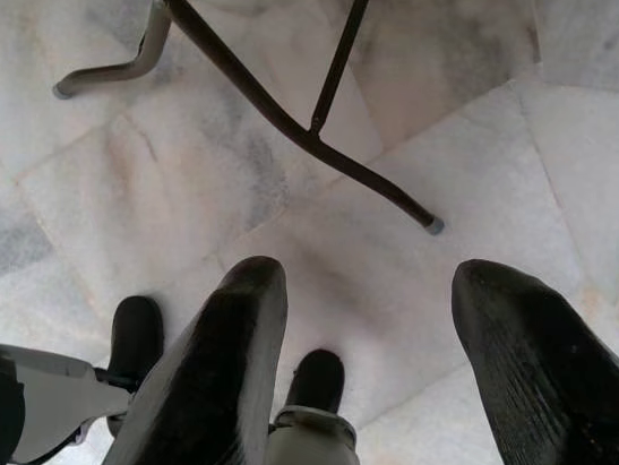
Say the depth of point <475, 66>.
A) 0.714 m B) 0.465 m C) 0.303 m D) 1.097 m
A

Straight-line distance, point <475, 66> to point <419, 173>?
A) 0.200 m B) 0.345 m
A

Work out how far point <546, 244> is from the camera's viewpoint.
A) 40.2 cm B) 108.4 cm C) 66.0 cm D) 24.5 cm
C

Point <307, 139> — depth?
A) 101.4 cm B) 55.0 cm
B

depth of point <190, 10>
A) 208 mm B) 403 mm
B

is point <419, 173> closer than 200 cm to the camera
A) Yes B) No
A

